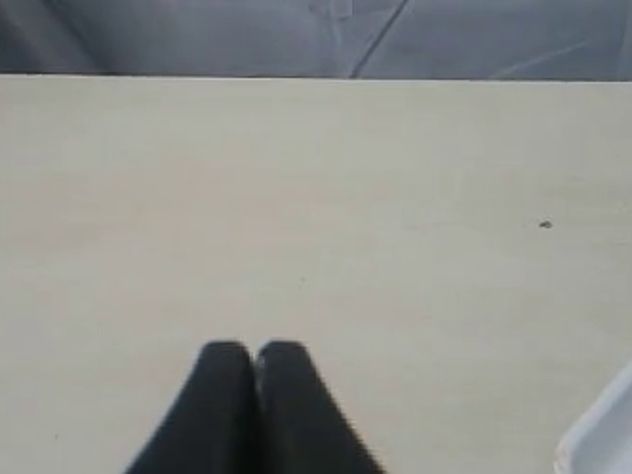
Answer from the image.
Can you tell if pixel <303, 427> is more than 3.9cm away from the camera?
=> yes
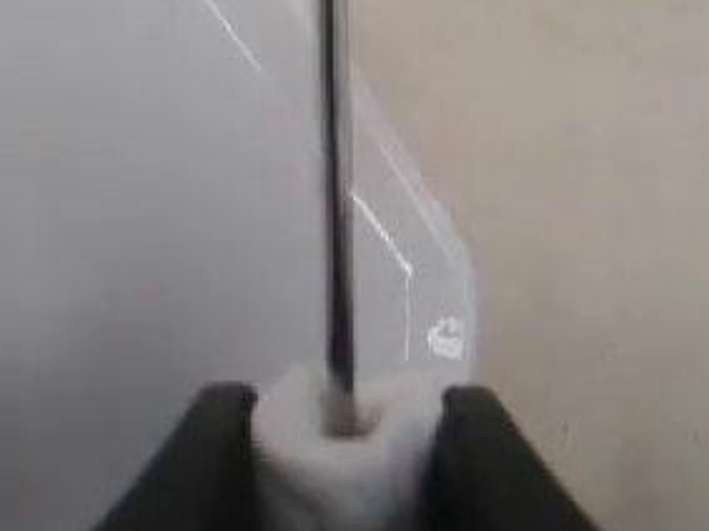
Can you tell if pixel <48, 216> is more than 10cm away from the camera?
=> yes
